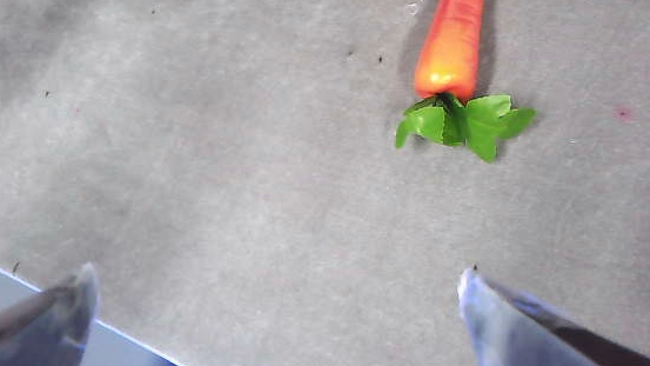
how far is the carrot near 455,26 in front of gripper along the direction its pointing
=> 247mm
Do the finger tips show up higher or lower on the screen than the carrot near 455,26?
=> lower
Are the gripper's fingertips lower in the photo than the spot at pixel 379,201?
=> yes
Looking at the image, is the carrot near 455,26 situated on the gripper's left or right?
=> right
